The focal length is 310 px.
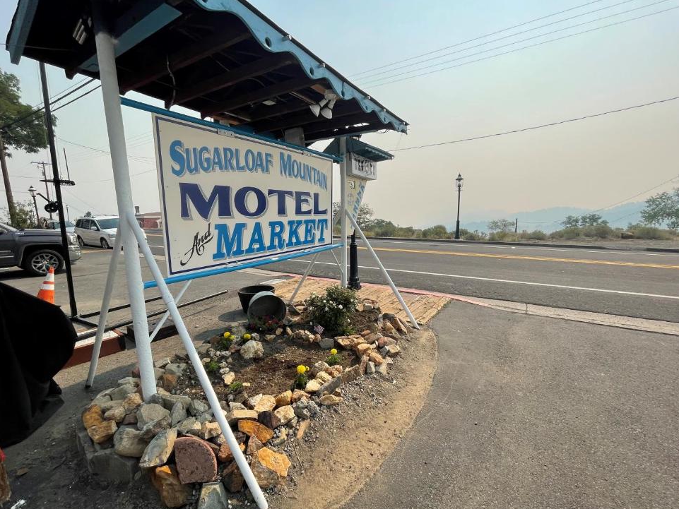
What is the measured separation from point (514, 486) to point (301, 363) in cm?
192

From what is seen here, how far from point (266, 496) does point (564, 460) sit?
191 centimetres

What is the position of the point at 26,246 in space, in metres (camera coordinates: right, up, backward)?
(-8.07, 0.21, -7.97)

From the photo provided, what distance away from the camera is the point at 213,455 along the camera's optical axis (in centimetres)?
175

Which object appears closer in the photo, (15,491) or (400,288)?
(15,491)

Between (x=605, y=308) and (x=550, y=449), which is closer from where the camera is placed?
(x=550, y=449)

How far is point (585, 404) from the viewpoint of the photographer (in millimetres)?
2615

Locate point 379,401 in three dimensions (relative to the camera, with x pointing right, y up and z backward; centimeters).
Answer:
(34, -128, -269)

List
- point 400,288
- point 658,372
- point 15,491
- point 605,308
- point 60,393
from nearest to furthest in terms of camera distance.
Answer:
1. point 15,491
2. point 60,393
3. point 658,372
4. point 605,308
5. point 400,288

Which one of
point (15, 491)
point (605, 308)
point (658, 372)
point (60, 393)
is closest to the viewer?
point (15, 491)

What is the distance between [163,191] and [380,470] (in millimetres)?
2456

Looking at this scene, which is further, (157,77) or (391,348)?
(391,348)

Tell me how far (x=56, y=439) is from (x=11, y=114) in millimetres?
30705

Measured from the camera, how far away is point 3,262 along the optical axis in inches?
303

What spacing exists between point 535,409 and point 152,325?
4626 millimetres

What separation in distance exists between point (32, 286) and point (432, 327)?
880 centimetres

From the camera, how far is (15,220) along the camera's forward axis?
69.9ft

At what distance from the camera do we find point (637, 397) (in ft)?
8.85

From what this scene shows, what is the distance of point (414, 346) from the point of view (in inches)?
147

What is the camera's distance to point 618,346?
3.67 meters

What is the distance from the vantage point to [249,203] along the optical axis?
3019 mm

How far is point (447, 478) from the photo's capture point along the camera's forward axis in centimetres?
191

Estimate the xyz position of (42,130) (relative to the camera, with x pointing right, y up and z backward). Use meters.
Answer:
(-22.74, 9.49, -23.82)
